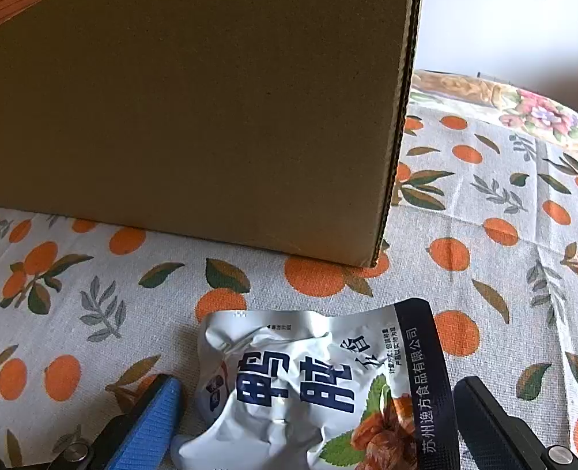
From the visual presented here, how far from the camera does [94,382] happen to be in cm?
11.5

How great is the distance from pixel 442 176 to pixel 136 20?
0.564ft

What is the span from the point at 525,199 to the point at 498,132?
80 millimetres

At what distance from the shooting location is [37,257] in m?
0.166

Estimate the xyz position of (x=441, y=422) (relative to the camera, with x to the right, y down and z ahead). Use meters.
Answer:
(0.043, 0.052, 0.083)

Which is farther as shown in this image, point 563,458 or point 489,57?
point 489,57

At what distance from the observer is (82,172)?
0.149 m

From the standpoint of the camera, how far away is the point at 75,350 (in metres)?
0.126

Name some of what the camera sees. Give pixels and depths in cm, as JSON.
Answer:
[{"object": "silver snack pouch", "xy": [320, 398], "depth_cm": 9.2}]

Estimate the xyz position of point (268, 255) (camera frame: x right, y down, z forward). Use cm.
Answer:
(-0.9, 0.9, 15.4)

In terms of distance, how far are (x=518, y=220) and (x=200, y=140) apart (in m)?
0.162

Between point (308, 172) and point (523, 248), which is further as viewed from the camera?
point (523, 248)

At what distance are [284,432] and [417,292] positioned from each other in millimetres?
79

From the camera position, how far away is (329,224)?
132 mm

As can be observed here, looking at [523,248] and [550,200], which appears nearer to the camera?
[523,248]

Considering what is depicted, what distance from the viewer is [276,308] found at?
0.444 feet

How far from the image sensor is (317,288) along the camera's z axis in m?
0.141

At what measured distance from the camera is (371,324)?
0.117 m
